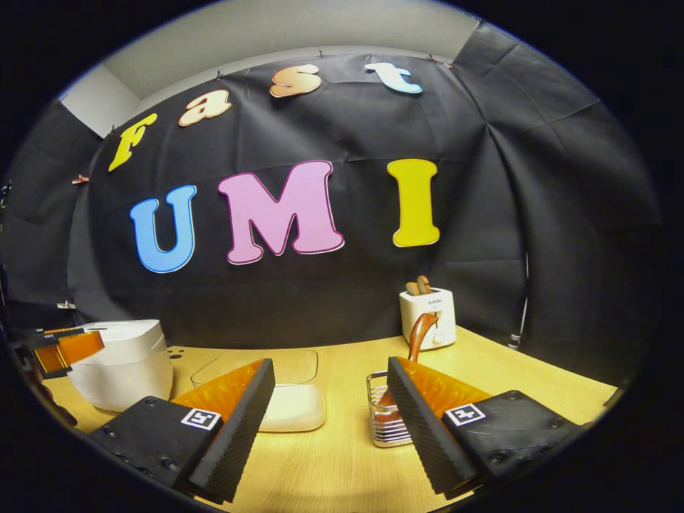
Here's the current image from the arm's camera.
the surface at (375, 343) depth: 68 cm
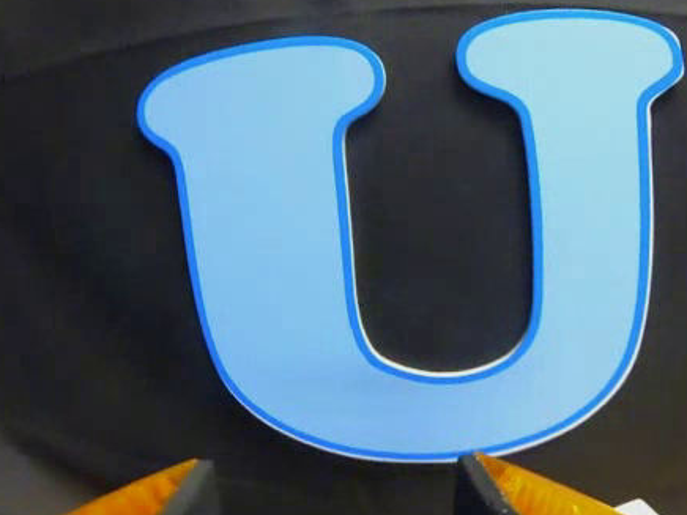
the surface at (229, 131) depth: 30 cm
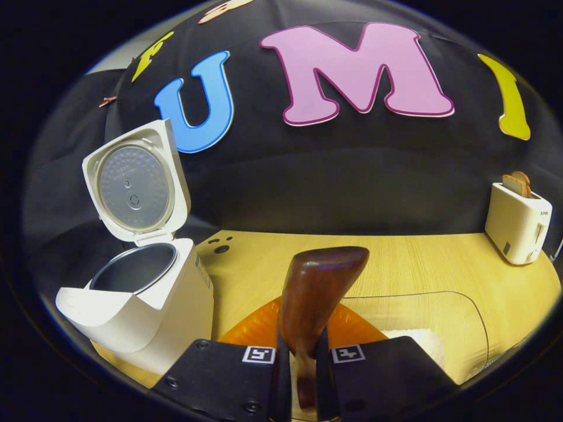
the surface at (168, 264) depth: 23 cm
